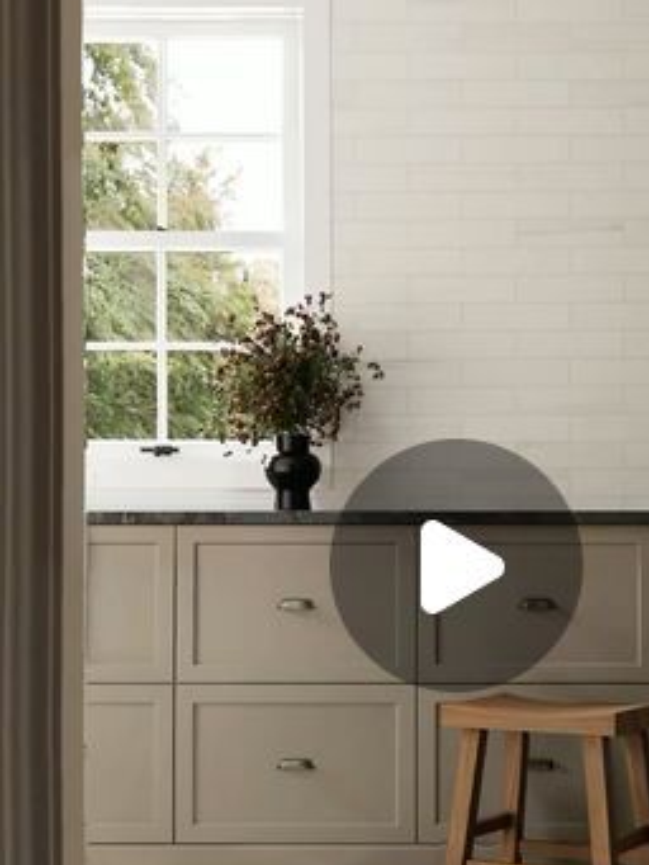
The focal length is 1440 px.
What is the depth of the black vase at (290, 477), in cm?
400.4
